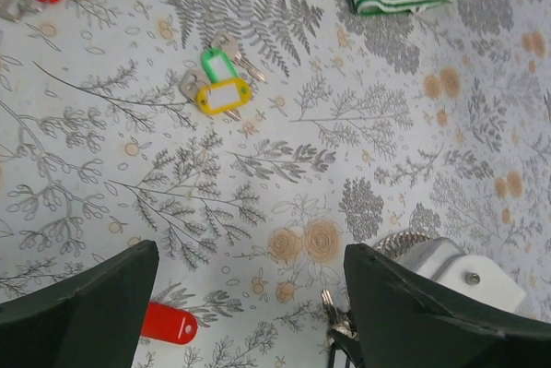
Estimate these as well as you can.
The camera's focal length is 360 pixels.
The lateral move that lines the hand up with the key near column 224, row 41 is 2.3 centimetres to the left.
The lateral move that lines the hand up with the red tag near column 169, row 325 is 5.6 centimetres to the left.
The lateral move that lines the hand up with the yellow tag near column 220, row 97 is 2.5 centimetres to the left.
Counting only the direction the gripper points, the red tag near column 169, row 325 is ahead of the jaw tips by 1.1 centimetres.
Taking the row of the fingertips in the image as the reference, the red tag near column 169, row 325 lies below it.
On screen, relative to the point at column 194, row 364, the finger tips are higher.
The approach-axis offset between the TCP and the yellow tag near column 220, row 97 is 16.0 centimetres.
